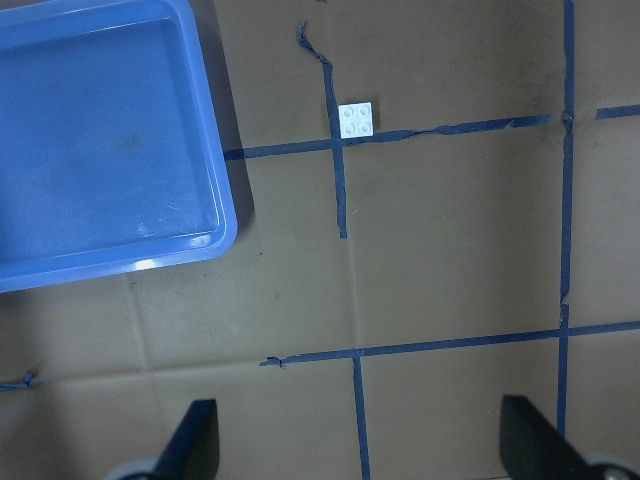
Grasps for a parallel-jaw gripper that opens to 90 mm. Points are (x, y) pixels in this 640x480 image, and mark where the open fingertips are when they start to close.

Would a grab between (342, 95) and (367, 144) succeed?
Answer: Yes

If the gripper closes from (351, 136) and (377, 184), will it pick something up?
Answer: No

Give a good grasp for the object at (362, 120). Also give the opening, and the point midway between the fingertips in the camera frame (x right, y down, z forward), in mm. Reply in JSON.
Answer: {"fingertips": [[328, 122], [381, 118]], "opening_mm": 53, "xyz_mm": [29, -118, 467]}

